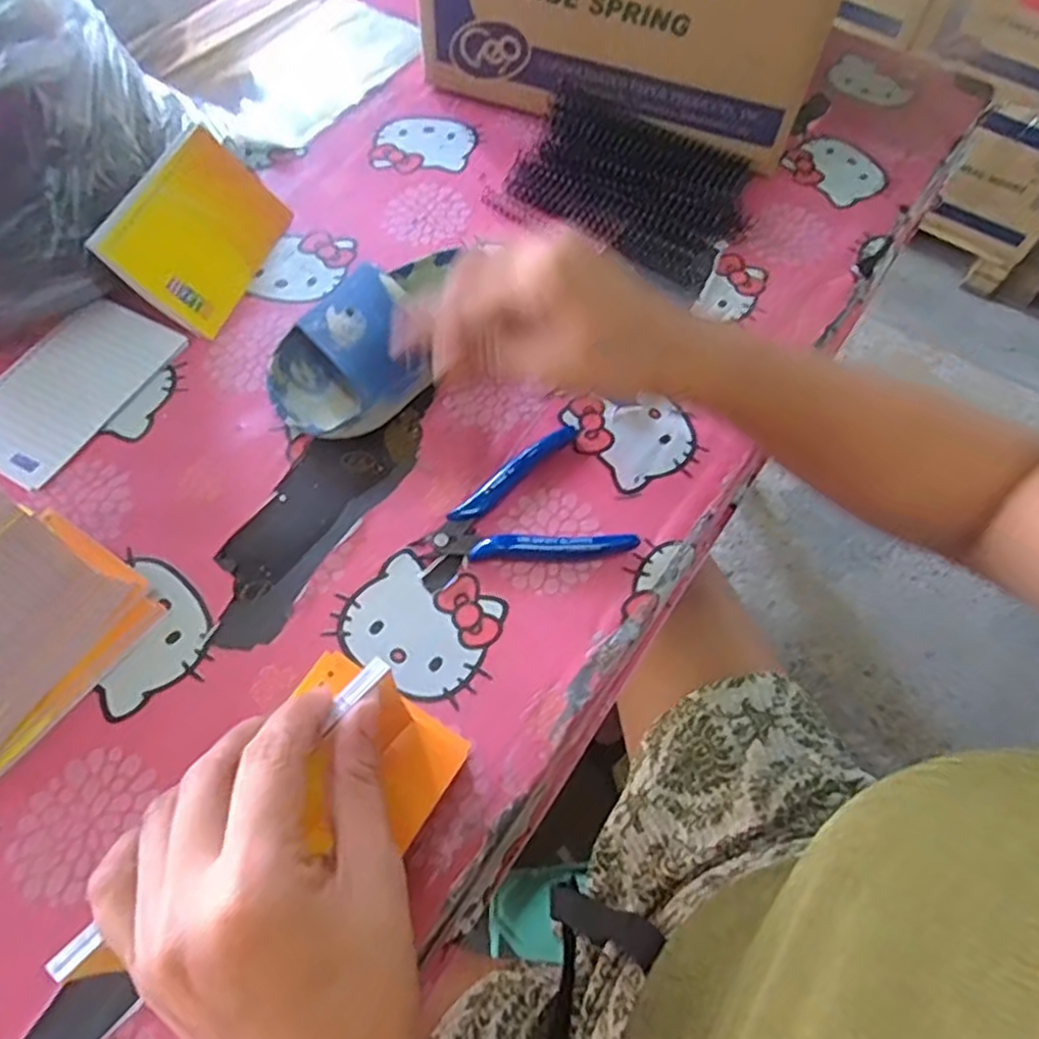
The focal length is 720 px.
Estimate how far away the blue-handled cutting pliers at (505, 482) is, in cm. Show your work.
Opposite edges: (424, 574), (640, 539)
True span across the view ≈ 12.5 cm
Apparent span = √((640 - 424)² + (574 - 539)²) = 219 px
Depth = focal length · true span / apparent span = 720 · 12.5 / 219 = 41.1 cm
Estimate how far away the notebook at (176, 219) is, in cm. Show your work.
Opposite edges: (253, 173), (143, 299)
True span across the view ≈ 11.2 cm
Apparent span = √((253 - 143)² + (299 - 173)²) = 167 px
Depth = focal length · true span / apparent span = 720 · 11.2 / 167 = 48.3 cm
